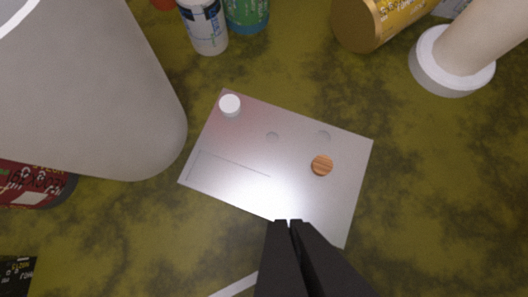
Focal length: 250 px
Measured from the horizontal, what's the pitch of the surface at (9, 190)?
90°

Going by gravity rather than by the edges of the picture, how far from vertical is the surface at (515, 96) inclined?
90°

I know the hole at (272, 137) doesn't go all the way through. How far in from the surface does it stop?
0.004 m

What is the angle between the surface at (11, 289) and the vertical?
0°

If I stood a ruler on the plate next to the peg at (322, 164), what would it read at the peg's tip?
0.010 m

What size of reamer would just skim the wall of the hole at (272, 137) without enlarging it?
0.014 m

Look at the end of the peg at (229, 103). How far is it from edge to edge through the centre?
0.023 m

